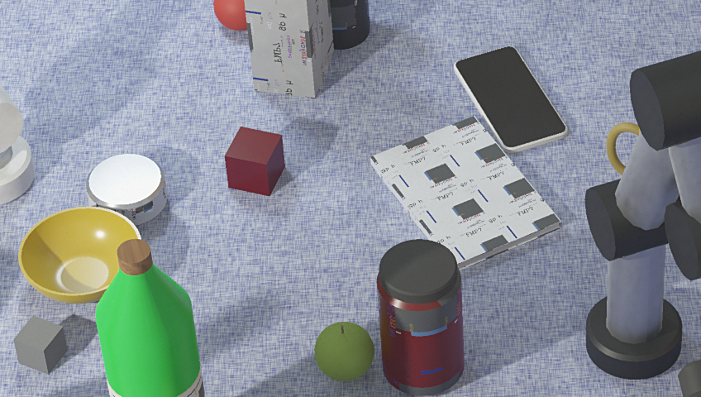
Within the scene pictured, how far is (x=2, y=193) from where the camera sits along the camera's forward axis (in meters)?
2.719

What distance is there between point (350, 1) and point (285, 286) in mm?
380

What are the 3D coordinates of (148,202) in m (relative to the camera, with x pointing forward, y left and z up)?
(2.680, 0.214, -0.004)

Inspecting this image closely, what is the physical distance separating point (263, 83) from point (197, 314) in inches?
13.46

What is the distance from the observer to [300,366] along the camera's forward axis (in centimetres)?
254.4

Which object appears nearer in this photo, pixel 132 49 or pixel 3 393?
pixel 3 393

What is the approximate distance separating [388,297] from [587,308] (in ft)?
0.847

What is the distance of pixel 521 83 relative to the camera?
2.813 meters

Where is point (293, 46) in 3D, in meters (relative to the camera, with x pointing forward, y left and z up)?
(2.778, 0.062, 0.167)

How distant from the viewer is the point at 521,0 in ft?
9.603

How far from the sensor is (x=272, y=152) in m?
2.699

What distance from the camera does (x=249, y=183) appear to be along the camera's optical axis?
271.6 cm

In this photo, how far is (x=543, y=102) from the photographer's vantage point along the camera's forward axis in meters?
2.790

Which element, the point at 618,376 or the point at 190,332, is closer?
the point at 190,332

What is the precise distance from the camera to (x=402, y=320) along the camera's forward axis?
2428 mm

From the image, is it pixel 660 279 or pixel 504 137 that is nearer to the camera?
pixel 660 279

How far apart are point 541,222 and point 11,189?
0.572 metres
